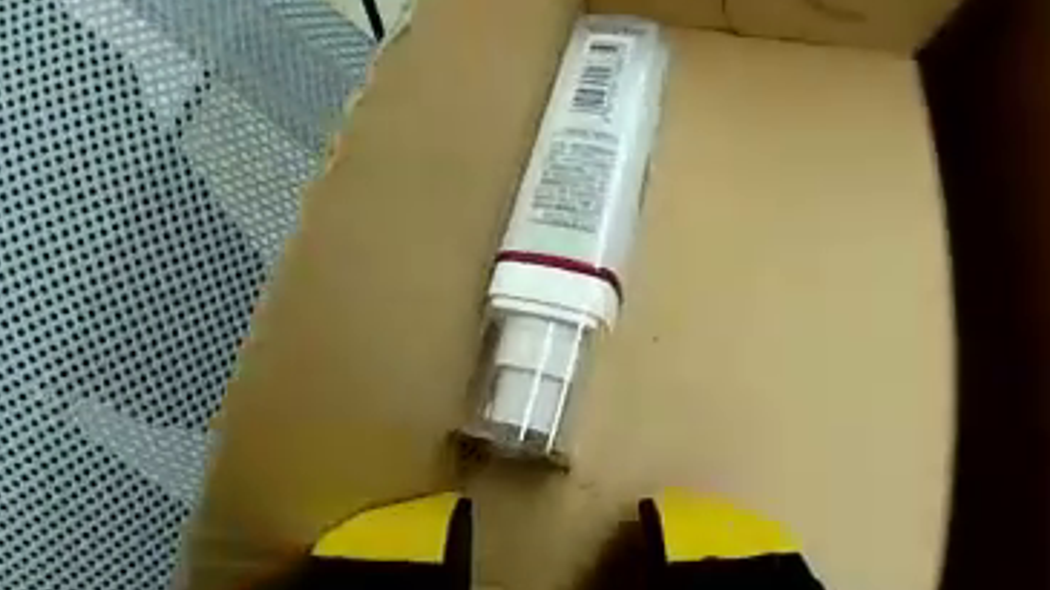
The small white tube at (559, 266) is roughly three centimetres across.
